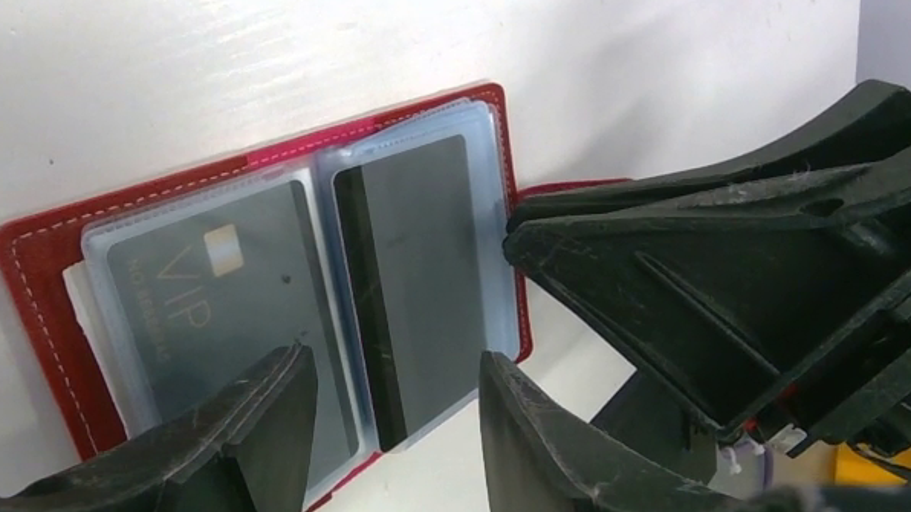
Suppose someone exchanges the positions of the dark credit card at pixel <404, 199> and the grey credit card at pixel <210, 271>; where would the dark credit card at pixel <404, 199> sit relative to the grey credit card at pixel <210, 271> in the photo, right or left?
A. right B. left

B

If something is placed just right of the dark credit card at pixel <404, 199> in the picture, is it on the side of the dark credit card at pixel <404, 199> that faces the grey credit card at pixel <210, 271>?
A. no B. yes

A

